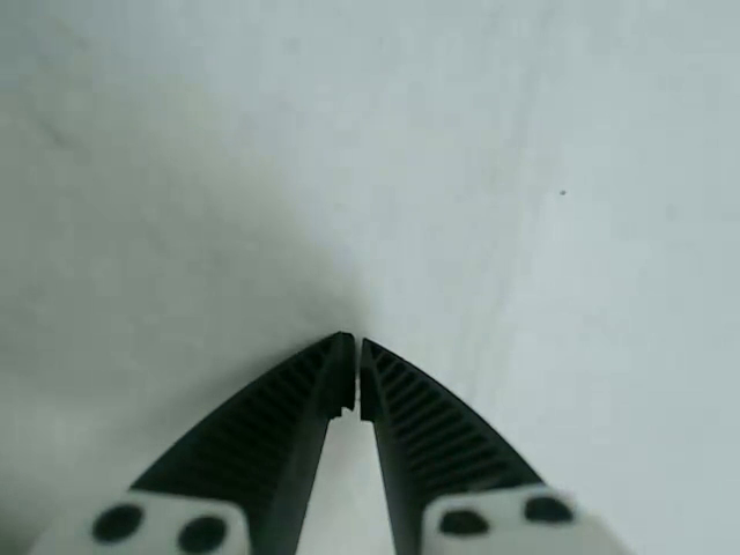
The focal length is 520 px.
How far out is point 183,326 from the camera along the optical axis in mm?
114

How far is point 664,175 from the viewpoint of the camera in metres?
0.13

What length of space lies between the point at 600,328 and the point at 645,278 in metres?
0.02

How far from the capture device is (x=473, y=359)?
0.13 metres

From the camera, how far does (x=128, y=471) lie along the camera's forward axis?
0.388 feet

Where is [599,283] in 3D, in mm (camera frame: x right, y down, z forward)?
(54, 1, 128)

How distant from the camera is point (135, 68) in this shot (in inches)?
4.09

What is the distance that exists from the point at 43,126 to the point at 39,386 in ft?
0.18

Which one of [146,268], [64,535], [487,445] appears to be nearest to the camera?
[64,535]

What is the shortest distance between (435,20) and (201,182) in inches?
2.36

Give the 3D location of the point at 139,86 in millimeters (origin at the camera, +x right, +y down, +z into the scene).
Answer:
(-48, -38, 104)

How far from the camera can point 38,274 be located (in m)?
0.11

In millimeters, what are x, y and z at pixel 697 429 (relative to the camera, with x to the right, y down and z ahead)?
(85, 41, 141)

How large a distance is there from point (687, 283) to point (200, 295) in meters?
0.12

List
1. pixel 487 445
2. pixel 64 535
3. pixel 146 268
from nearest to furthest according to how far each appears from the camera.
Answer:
1. pixel 64 535
2. pixel 487 445
3. pixel 146 268

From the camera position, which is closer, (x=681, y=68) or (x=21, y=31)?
(x=21, y=31)

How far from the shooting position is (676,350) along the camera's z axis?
0.443 ft

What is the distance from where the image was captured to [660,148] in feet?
0.41

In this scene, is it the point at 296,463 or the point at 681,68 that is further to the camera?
the point at 681,68

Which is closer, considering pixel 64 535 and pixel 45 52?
pixel 64 535

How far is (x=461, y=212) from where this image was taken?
0.392ft

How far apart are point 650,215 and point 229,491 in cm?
11.1

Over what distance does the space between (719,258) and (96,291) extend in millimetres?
147
